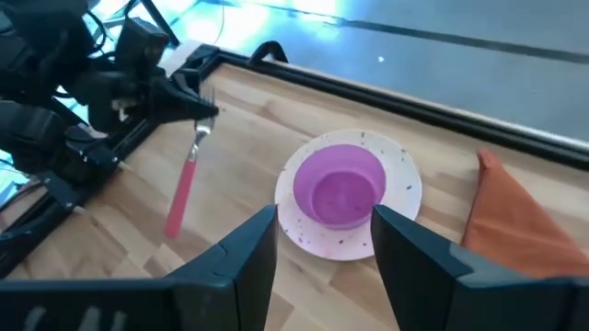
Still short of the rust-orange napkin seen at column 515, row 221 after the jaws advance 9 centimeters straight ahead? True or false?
True
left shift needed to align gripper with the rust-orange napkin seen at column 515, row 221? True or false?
False
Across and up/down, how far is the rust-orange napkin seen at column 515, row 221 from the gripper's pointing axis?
Right 24.0 centimeters / down 12.3 centimeters
